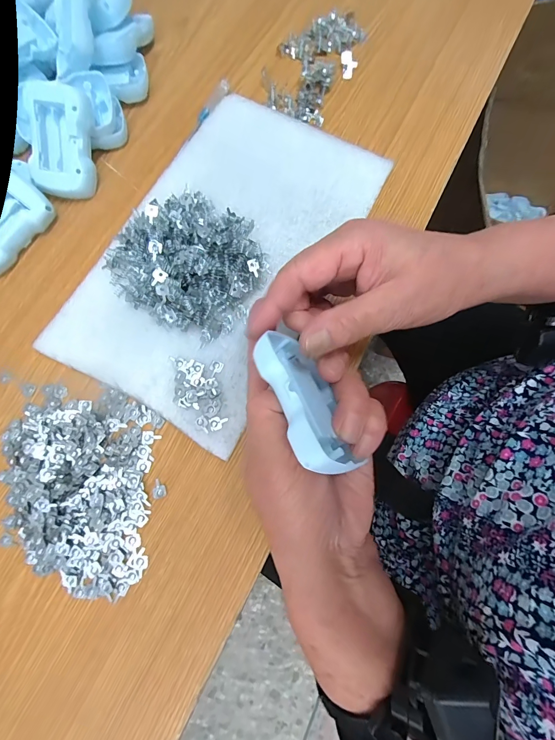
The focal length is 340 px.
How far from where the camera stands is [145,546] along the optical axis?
246 millimetres

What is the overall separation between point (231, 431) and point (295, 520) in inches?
3.81

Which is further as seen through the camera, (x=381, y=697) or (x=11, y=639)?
(x=11, y=639)

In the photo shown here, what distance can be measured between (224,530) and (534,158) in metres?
1.341

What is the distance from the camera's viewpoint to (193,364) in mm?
267

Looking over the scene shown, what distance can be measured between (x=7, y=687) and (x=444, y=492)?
33.7 centimetres

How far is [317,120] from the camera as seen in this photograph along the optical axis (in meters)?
0.339

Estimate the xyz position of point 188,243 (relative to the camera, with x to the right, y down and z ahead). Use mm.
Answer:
(-73, -104, 276)

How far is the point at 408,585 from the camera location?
0.293 meters

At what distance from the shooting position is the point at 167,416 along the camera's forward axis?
0.260m

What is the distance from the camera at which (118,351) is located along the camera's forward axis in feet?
0.893

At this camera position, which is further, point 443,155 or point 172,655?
point 443,155

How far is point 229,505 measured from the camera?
0.248m

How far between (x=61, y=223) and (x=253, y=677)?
3.633 ft

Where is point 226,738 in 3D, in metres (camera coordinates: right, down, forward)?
(-0.130, 0.944, 0.861)

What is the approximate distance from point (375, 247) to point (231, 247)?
0.444 feet

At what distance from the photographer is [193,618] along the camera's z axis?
9.22 inches

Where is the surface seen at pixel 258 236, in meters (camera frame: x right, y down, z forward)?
(-0.017, -0.117, 0.297)

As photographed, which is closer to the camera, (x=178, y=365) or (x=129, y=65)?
(x=178, y=365)

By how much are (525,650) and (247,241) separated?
1.028 ft

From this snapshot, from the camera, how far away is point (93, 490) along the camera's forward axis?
0.249 metres

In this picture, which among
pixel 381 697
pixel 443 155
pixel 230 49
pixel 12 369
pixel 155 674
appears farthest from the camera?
pixel 230 49

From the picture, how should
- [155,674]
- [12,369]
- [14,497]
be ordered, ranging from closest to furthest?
[155,674] → [14,497] → [12,369]
